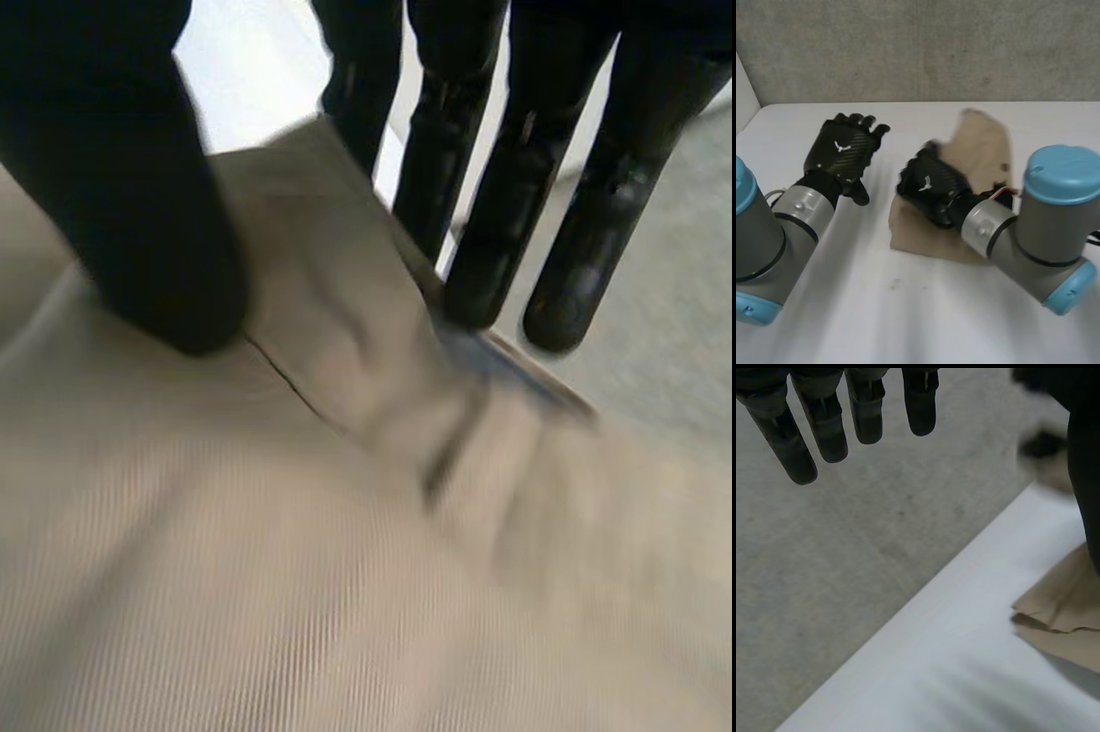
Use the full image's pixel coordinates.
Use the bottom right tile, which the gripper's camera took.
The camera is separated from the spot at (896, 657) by 0.552 m.
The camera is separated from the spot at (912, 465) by 0.719 m.
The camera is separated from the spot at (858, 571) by 0.664 m.
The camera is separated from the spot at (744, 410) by 0.604 m.
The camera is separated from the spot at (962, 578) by 0.633 m.
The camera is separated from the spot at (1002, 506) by 0.797 m.
